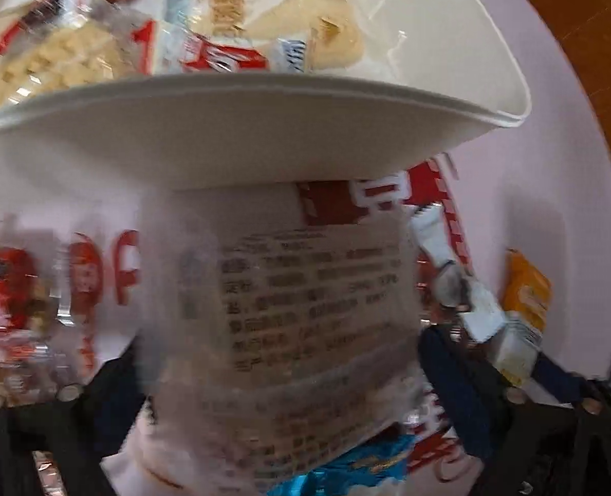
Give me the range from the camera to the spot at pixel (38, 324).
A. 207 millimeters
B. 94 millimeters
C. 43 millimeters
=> B.
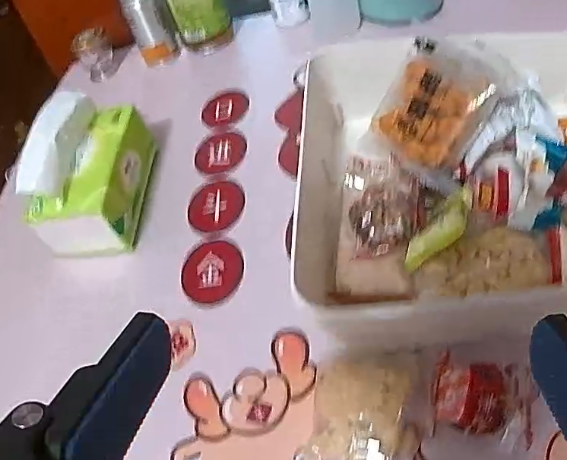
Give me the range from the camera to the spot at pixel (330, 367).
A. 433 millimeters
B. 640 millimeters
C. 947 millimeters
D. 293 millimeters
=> D.
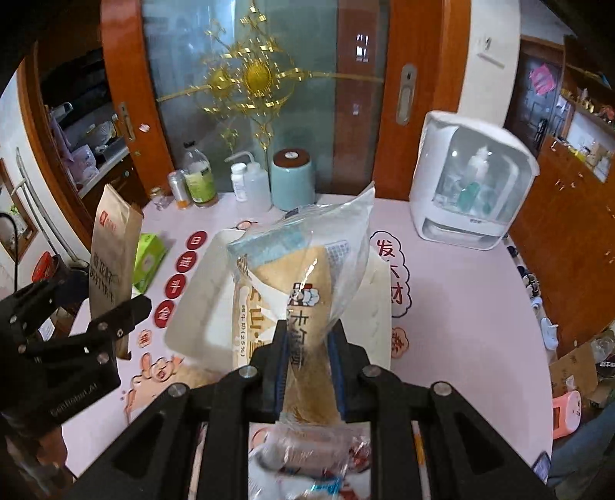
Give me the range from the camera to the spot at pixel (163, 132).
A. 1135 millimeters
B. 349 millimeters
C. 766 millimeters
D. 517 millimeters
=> D.
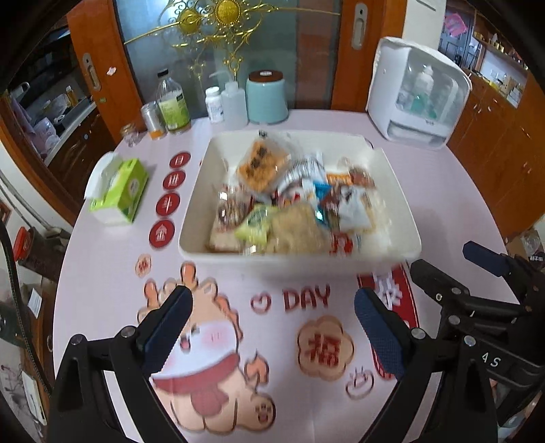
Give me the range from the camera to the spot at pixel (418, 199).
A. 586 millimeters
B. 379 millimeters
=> B.
